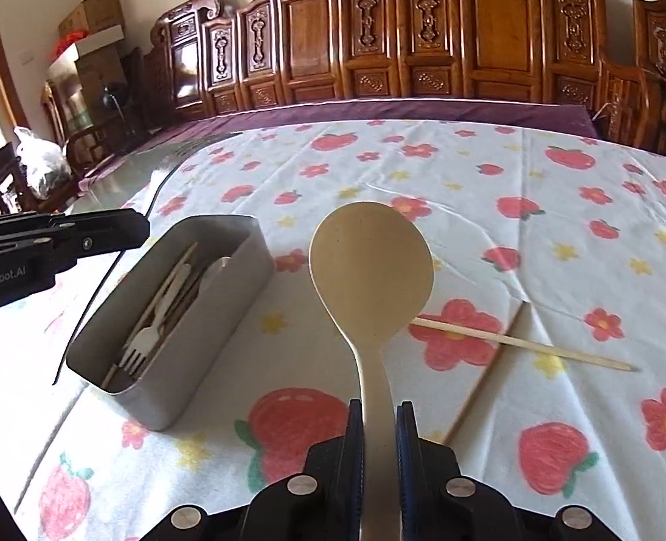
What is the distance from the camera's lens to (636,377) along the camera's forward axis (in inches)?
7.62

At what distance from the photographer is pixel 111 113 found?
1584 mm

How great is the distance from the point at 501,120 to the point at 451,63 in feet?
1.17

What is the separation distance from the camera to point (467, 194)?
410 mm

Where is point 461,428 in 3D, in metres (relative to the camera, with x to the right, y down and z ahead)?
(0.078, 0.097, 0.206)

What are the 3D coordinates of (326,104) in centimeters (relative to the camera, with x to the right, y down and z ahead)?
(-3.8, -60.3, 126.4)

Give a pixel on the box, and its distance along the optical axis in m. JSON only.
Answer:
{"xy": [182, 392], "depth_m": 0.259}

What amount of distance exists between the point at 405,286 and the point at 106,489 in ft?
0.89

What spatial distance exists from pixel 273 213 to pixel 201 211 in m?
0.13

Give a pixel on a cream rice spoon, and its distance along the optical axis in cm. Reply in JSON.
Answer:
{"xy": [371, 264], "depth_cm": 15.3}

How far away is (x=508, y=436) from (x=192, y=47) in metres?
1.95

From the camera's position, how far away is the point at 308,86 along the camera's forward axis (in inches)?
53.35

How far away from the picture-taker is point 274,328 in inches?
12.14

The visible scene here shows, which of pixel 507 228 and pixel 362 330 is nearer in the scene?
pixel 362 330

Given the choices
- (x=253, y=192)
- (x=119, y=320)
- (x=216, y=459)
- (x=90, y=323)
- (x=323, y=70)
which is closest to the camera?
(x=216, y=459)

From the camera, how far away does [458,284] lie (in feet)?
0.99

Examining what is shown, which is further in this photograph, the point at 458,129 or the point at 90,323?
the point at 458,129

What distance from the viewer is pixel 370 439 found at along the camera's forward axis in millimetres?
101

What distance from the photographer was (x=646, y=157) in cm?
44.1
